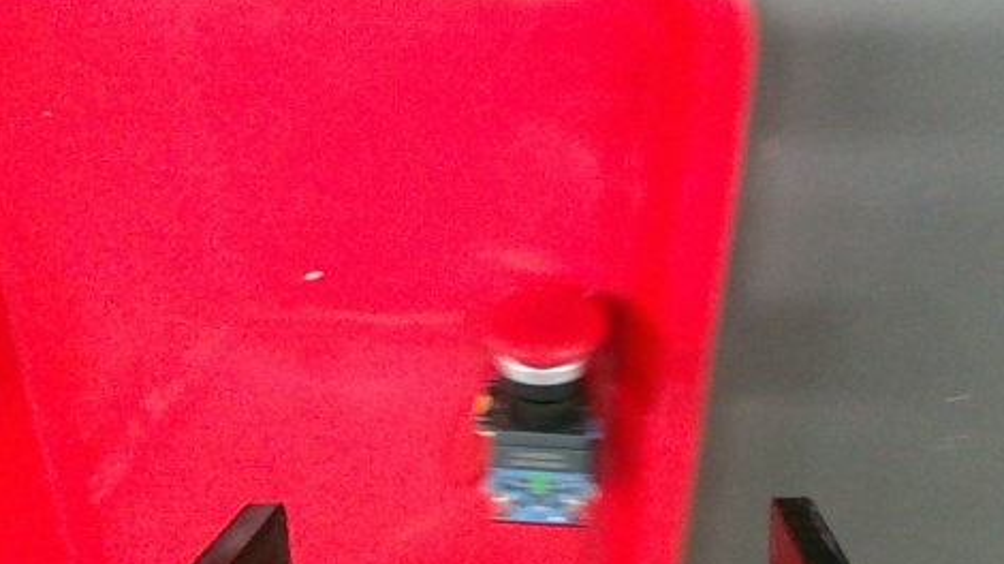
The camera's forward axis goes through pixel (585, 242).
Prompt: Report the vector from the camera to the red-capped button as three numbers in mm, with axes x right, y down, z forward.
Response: -13, 27, 261

